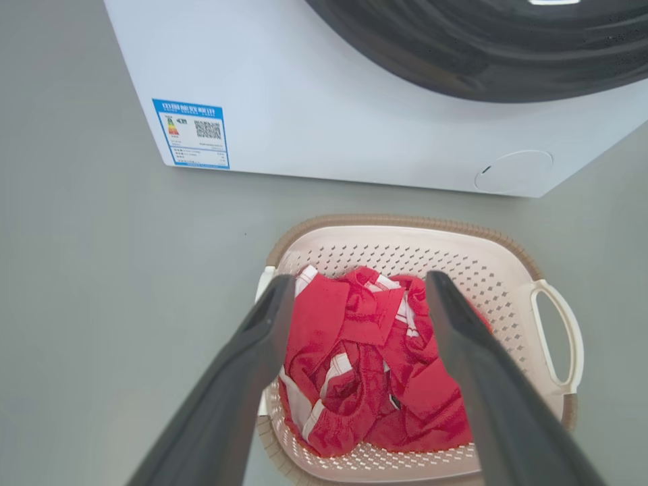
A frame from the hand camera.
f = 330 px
Operator: Locate the basket and estimate the distance from the camera (centimetres). Return JSON.
Robot: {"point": [408, 252], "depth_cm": 41.3}
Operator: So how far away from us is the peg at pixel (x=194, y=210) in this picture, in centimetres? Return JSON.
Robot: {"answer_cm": null}
